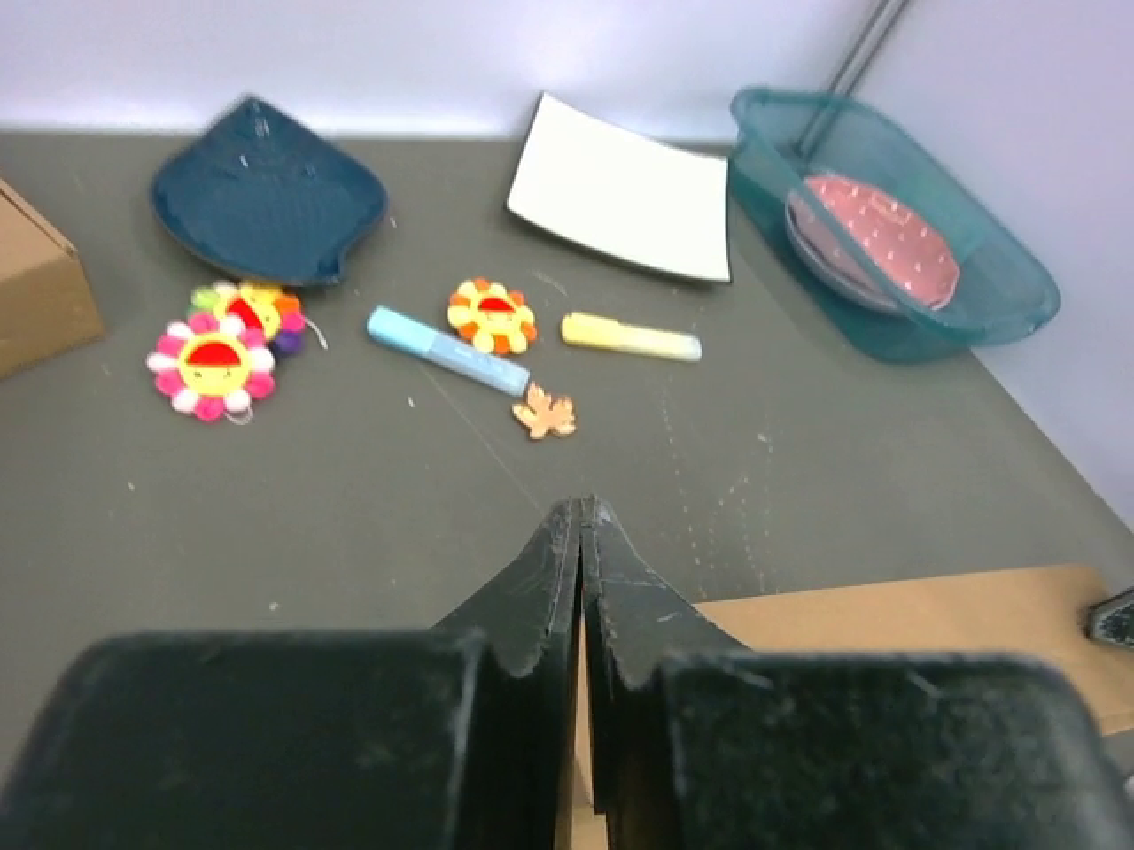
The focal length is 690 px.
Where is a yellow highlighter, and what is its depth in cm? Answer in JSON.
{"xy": [596, 332], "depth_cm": 54.3}
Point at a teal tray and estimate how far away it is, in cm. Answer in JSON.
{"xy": [798, 133], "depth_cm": 85.6}
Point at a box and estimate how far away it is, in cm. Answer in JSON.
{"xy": [48, 314], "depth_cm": 39.1}
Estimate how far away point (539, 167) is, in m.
0.650
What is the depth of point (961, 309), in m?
0.722
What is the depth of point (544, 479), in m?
0.464
